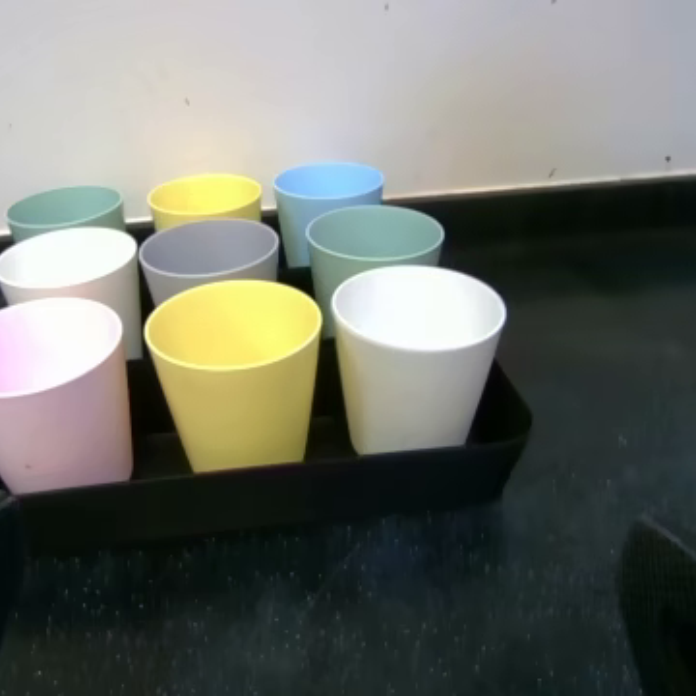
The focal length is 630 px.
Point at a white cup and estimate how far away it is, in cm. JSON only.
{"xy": [420, 316], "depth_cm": 29.7}
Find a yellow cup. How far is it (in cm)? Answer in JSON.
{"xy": [231, 331], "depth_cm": 30.2}
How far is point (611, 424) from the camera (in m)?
0.331
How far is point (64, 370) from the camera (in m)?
0.300
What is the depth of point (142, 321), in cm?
36.4
